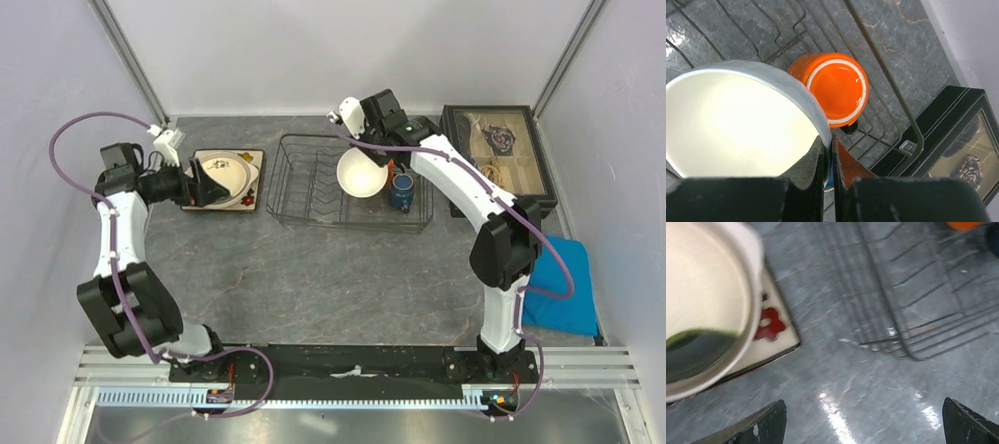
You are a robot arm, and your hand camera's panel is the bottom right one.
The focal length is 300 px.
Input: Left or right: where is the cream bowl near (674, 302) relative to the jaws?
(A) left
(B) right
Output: A
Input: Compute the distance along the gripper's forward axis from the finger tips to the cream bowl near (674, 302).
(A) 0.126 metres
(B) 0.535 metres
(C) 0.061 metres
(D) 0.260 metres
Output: A
